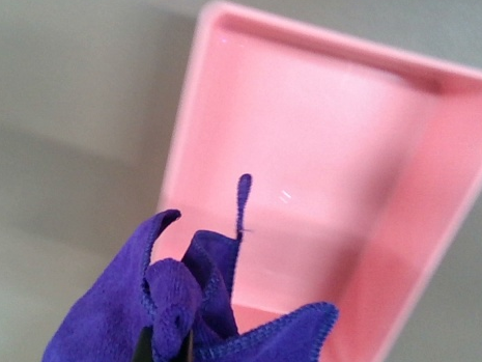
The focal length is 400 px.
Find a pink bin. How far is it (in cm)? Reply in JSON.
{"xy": [369, 142], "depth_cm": 39.9}
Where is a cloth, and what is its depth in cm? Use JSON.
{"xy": [175, 297], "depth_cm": 15.1}
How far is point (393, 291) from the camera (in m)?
0.384
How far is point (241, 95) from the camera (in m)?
0.388
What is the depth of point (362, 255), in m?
0.449
